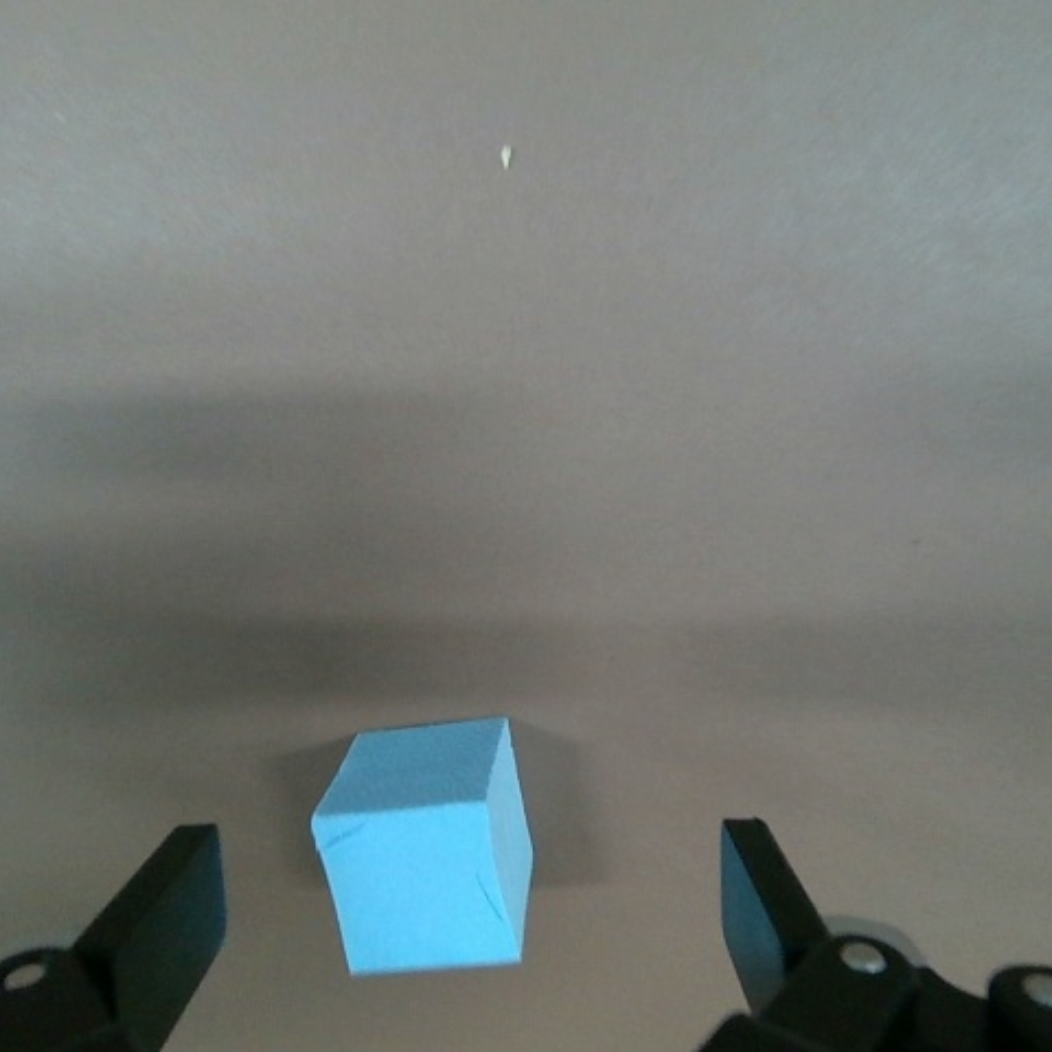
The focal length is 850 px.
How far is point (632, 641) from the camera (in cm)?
31.0
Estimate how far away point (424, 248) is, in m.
0.28
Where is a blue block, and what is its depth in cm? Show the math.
Pixel: (419, 827)
Edges: (409, 727), (436, 967)
Size in the image = √((436 − 409)² + (967 − 727)²) = 242 px
Actual size ≈ 8.2 cm
Depth = focal length × actual size / size in the image = 850 × 8.2 / 242 = 28.8 cm
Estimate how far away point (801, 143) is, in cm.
26.5
